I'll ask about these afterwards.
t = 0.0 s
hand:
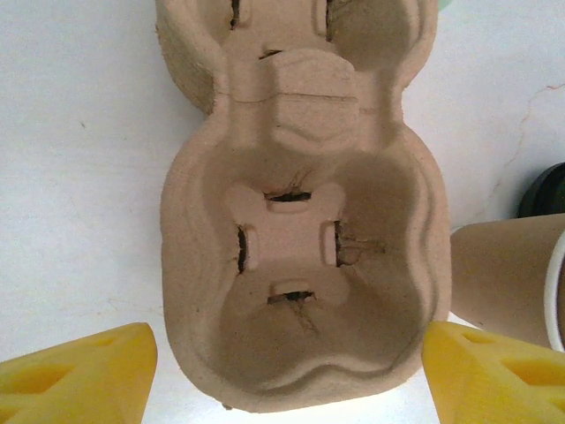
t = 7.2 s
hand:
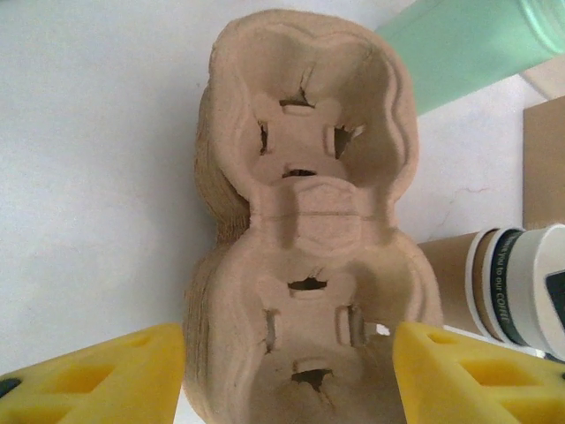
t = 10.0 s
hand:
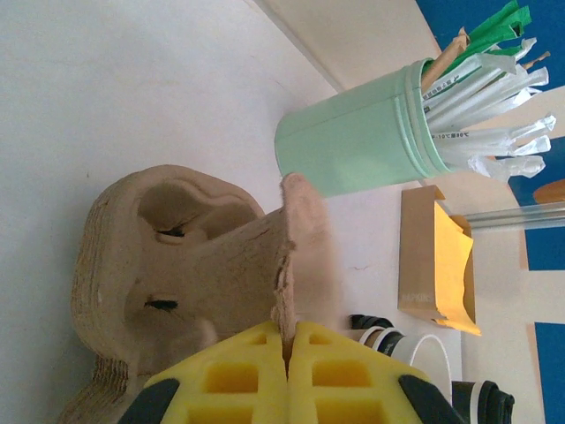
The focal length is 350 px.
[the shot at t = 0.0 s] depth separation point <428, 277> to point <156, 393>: 0.053 m
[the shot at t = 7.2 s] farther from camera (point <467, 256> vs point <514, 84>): Point <514, 84>
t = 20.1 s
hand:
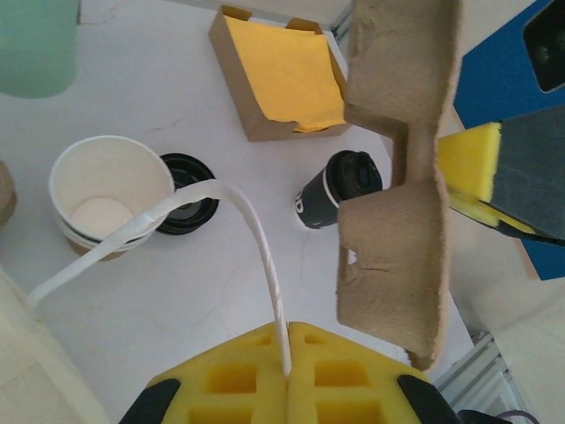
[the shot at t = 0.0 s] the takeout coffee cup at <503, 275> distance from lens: 0.179 m
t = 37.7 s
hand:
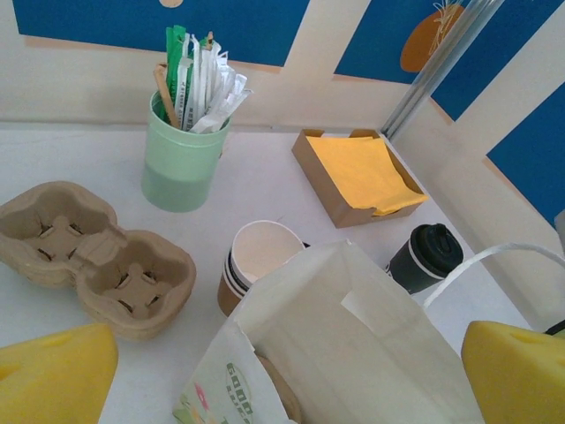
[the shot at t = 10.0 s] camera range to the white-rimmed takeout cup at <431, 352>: 0.303 m
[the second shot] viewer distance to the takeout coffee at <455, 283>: 0.257 m
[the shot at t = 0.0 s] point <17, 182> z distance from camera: 0.166 m
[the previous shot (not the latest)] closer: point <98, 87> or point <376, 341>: Point <98, 87>
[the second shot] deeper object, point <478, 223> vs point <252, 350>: Point <478, 223>
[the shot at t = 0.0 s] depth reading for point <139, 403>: 0.086 m
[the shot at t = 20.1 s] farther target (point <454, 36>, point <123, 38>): Point <123, 38>
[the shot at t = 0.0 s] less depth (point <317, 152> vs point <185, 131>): Point <317, 152>
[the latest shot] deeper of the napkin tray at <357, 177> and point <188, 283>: The napkin tray at <357, 177>
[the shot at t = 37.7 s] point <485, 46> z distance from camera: 0.745 m
